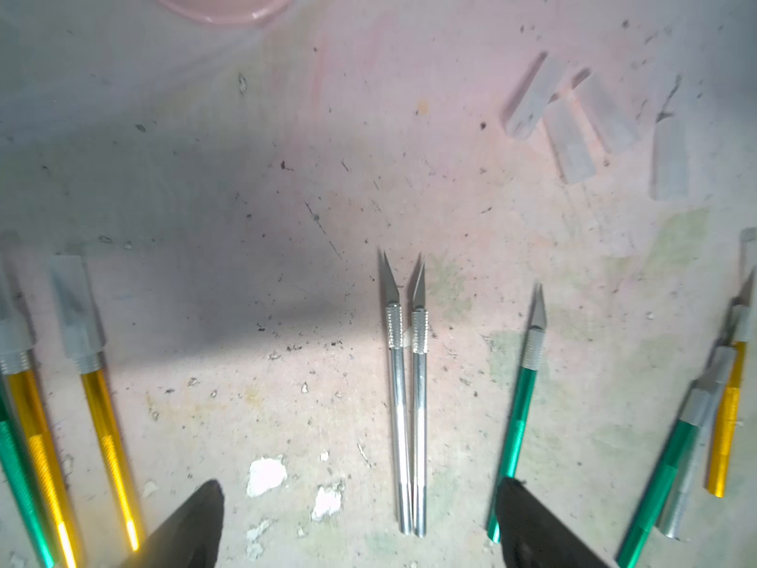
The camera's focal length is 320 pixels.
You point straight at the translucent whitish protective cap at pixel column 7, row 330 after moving 0.148 m left and 0.018 m up.
